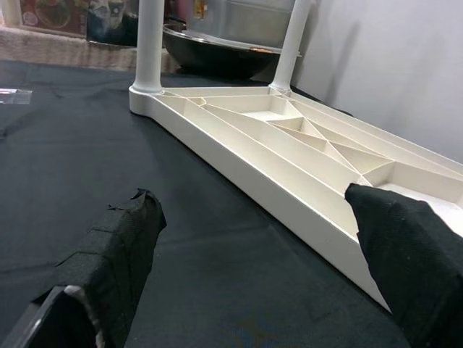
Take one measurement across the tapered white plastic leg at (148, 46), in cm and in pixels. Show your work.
True size ≈ 3.3 cm
Edge pixels: (138, 46), (162, 46)
Apparent size = 162 - 138 = 24 px
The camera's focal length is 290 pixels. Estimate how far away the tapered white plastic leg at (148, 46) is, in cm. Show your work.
Depth = focal length · true size / apparent size = 290 · 3.3 / 24 = 39.9 cm
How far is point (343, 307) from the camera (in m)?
0.20
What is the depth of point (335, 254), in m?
0.23
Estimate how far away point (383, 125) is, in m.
0.62
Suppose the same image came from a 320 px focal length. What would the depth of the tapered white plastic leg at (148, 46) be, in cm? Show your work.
Depth = focal length · true size / apparent size = 320 · 3.3 / 24 = 44.0 cm
